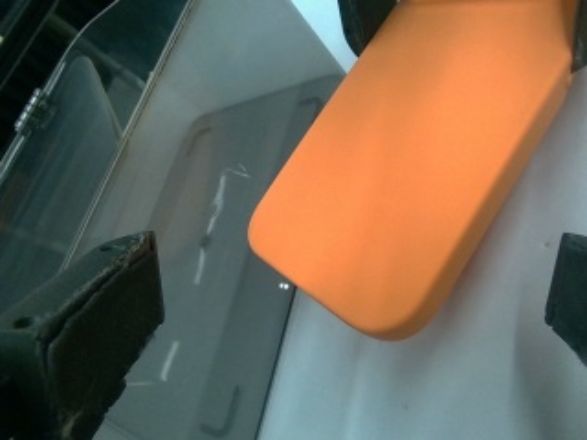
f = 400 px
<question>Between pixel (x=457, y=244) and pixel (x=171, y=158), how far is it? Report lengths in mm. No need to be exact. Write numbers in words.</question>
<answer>two hundred eighty-three millimetres</answer>
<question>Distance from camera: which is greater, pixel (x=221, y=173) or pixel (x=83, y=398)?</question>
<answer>pixel (x=221, y=173)</answer>
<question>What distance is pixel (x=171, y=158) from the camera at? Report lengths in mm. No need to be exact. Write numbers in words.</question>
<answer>three hundred thirty-two millimetres</answer>
